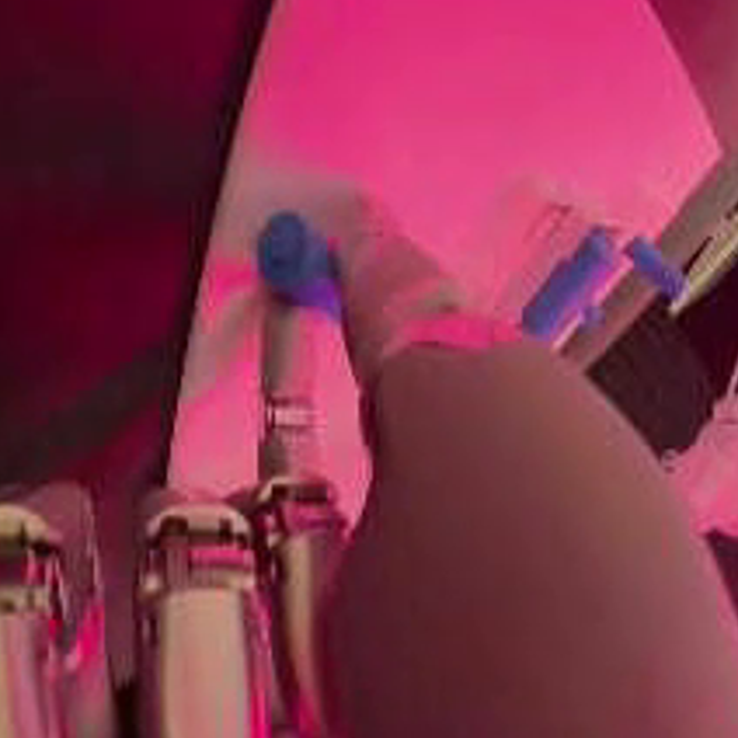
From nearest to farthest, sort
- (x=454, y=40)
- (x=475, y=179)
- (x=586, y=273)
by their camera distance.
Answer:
(x=454, y=40), (x=475, y=179), (x=586, y=273)

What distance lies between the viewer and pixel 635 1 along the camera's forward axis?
127 mm

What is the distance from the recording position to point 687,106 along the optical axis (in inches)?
8.15

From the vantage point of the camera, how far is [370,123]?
107 millimetres

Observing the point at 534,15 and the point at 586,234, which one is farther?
the point at 586,234

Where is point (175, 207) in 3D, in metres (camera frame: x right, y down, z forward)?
(-0.041, -0.029, 0.095)

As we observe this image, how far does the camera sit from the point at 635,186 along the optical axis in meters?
0.24

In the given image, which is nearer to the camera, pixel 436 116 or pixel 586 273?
pixel 436 116

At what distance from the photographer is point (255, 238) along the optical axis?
0.11 m

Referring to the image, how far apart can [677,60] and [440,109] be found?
0.461ft

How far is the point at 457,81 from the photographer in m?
0.11

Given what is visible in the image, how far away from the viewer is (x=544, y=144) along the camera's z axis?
0.15 m

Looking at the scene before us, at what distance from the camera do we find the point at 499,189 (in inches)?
6.23

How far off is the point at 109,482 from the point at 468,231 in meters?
0.14

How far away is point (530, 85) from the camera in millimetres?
129

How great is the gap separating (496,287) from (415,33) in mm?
105

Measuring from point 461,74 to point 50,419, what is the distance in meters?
0.13

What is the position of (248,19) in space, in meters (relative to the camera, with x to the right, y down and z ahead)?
(-0.022, -0.052, 0.077)

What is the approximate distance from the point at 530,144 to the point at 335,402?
11.1cm

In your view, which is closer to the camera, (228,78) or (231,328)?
(228,78)

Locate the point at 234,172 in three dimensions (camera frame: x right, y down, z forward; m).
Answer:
(-0.028, -0.034, 0.095)

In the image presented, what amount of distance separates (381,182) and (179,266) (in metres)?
0.05

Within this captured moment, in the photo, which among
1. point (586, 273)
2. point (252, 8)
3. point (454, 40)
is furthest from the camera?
point (586, 273)
